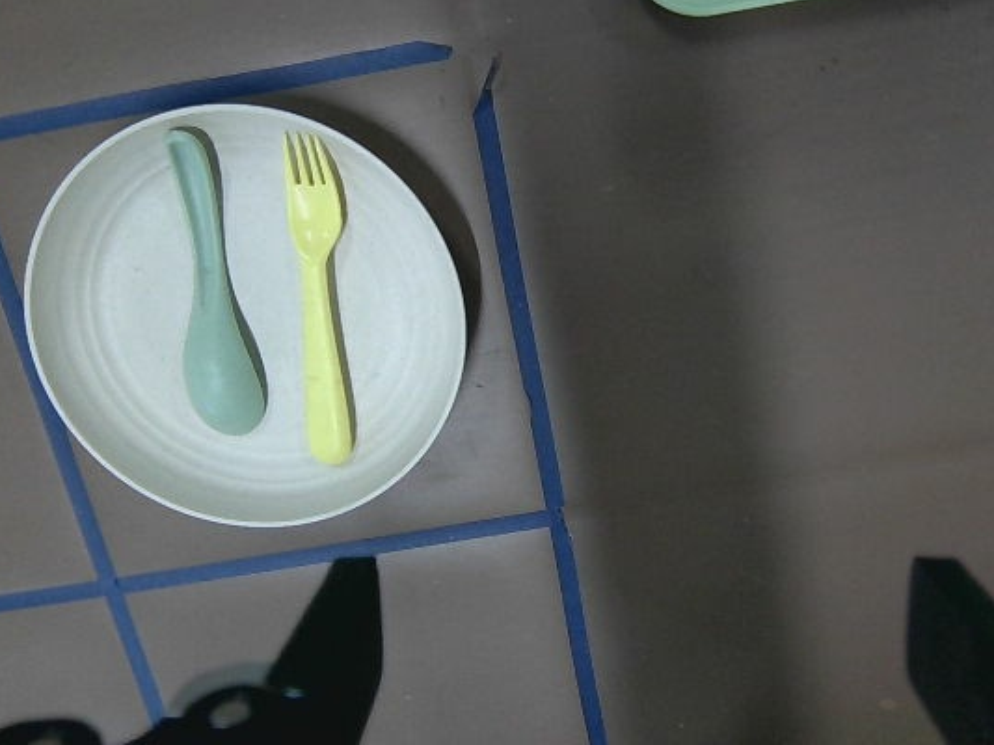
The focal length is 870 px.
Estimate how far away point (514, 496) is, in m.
0.456
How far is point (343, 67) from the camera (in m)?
0.395
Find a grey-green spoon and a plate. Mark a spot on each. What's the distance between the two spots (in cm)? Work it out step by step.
Grey-green spoon: at (228, 395), depth ≈ 42.5 cm
Plate: at (108, 278), depth ≈ 41.6 cm
Offset in the image plane ≈ 7.8 cm
Depth offset = 42.5 − 41.6 = 0.9 cm
Total distance = √(offset in the image plane² + depth offset²) = √(7.8² + 0.9²) = 7.9 cm
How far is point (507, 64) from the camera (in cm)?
39.6
